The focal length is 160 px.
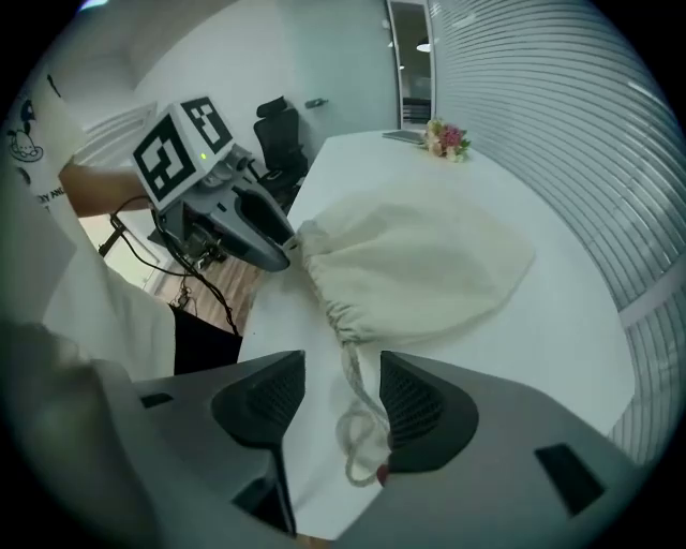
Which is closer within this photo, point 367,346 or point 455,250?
point 367,346

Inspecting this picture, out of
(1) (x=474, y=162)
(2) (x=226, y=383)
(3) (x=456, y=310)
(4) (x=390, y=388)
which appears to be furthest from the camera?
(1) (x=474, y=162)

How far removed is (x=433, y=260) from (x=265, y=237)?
0.626 feet

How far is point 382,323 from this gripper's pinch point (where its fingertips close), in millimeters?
56

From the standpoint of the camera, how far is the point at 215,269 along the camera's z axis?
148.4cm

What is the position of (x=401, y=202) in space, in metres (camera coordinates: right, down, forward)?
(0.102, -0.121, 0.255)

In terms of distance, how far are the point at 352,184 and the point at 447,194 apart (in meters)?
0.19

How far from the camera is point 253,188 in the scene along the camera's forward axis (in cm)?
16.8

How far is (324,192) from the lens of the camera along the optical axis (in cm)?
32.0

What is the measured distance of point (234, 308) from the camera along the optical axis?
1173 mm

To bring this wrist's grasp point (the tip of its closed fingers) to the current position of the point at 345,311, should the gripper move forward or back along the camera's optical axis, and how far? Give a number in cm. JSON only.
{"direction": "forward", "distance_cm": 4.6}

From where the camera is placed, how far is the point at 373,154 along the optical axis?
0.43 metres

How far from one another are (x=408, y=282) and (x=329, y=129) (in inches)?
78.14

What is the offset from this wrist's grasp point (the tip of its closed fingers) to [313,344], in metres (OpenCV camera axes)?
(-0.021, 0.017, 0.041)

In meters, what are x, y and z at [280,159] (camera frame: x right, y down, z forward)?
(-0.642, -1.175, 1.417)

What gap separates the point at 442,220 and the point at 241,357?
318 millimetres

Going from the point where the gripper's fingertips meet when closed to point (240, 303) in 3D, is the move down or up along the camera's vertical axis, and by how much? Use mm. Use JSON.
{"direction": "down", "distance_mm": 206}

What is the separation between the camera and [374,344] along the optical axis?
5.55 inches

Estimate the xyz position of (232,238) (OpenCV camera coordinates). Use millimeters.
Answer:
(-105, -32, 135)

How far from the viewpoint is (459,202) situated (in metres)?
0.24

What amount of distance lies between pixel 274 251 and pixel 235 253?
4.1cm

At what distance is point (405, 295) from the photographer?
0.16 metres

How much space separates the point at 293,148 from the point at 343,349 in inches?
63.09

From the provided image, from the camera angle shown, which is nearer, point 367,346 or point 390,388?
point 390,388

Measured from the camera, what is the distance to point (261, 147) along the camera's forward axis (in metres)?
1.49

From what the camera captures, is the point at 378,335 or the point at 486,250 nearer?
the point at 378,335

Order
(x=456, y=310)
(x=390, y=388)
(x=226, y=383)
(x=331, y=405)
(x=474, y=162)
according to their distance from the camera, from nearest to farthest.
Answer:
(x=226, y=383)
(x=390, y=388)
(x=331, y=405)
(x=456, y=310)
(x=474, y=162)
